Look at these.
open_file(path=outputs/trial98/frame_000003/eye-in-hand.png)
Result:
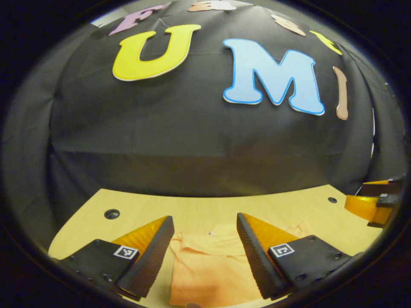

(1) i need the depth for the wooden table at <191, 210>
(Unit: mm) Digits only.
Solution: 399
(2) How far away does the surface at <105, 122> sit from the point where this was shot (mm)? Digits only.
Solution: 397
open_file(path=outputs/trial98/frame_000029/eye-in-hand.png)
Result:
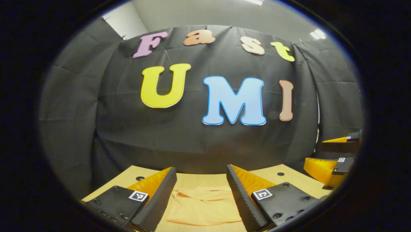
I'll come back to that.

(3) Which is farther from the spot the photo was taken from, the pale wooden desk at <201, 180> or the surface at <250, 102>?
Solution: surface at <250, 102>
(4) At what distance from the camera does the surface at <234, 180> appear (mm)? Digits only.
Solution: 97
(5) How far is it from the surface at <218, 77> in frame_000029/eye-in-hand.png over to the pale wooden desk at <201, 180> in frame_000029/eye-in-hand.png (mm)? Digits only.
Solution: 711
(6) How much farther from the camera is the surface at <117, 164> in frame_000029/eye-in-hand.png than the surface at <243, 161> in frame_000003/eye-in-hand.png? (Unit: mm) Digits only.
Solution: 137
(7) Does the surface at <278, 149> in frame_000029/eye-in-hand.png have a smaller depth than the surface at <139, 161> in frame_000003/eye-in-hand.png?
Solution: no
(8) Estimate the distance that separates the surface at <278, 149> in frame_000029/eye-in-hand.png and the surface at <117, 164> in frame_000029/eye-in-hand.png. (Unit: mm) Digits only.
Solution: 1254
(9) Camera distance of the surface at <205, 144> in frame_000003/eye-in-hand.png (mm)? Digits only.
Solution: 416
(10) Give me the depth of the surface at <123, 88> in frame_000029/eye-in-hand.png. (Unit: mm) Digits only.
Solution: 642
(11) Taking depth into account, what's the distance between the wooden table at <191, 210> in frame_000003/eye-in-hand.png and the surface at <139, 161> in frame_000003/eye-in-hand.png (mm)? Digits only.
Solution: 253
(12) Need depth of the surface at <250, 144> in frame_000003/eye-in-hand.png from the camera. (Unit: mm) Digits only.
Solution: 415
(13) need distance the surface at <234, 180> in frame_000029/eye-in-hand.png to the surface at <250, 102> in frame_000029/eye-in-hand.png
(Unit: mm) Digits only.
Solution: 597
